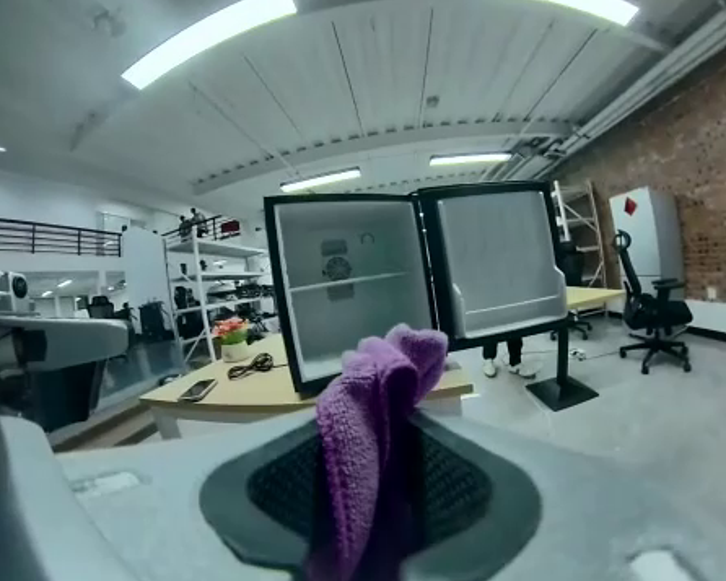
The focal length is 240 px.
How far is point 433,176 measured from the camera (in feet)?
13.754

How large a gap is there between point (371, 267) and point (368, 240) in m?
0.096

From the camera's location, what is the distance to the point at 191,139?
219.6cm

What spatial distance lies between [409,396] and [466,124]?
3677 mm

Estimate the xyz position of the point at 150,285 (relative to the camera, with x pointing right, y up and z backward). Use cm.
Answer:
(-352.5, 7.4, -341.7)

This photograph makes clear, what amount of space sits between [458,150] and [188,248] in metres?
4.000

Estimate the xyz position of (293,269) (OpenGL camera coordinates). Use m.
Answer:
(-0.212, 0.064, -0.743)

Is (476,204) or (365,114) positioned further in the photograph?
(365,114)

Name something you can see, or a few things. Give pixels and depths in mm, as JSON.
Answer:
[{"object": "fridge", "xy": [358, 331], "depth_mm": 810}, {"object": "sticker", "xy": [336, 259], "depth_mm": 792}]

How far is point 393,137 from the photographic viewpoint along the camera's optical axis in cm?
284.0

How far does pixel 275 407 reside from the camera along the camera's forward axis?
535 mm

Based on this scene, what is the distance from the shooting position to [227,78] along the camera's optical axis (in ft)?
5.083

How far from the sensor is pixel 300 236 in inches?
29.53

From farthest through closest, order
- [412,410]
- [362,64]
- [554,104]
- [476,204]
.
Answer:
[554,104], [362,64], [476,204], [412,410]

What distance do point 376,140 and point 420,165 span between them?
3.734ft

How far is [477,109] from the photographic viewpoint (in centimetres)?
238.5

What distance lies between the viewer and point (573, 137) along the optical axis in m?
2.330

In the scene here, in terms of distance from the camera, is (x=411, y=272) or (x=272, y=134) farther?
(x=272, y=134)
